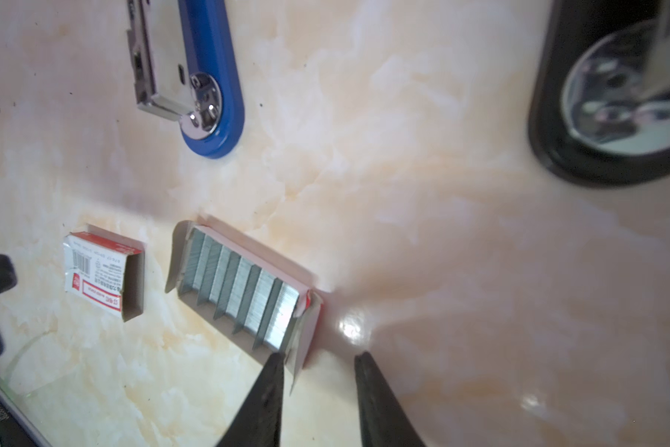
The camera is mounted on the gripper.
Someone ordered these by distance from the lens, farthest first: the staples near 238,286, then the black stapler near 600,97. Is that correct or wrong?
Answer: correct
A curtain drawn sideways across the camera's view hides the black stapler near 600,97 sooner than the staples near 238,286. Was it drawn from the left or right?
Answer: right
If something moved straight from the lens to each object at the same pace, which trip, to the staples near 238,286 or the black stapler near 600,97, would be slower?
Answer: the staples
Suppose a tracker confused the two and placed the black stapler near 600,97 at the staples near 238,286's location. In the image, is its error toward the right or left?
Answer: left
